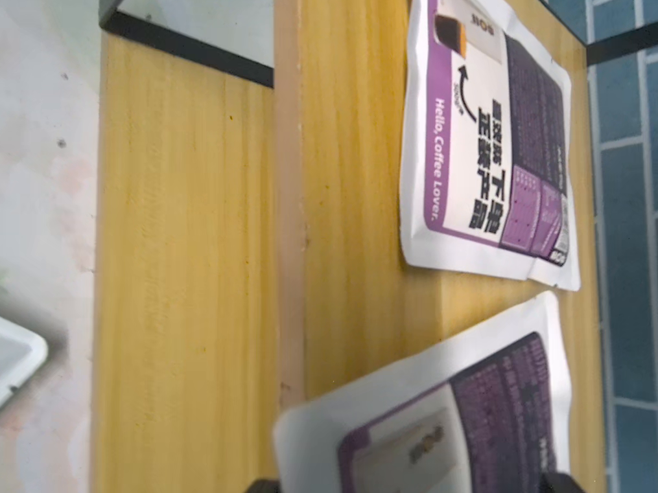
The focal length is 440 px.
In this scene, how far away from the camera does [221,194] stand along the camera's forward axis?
277mm

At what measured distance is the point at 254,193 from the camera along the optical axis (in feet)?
0.948

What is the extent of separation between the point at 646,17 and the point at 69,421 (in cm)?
48.6

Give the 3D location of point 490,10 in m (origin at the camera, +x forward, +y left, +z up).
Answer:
(0.151, -0.059, 0.080)

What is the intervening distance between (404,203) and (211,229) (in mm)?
177

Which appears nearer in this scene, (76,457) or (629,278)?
(76,457)

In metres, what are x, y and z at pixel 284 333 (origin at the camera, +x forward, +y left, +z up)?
(0.104, 0.009, -0.019)

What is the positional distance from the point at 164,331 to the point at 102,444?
56 mm

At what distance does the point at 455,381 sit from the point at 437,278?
0.092 ft

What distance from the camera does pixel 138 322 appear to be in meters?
0.248

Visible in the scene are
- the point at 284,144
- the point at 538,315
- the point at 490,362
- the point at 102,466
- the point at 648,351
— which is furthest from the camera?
the point at 648,351

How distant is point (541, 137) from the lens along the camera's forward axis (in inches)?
6.61

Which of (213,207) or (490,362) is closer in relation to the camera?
(490,362)

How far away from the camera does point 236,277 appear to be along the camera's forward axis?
0.917 feet

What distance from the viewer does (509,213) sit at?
0.148 m

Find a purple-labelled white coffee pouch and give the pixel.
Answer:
(444, 413)

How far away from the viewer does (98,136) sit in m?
0.250

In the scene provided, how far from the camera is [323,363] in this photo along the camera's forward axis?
102 millimetres
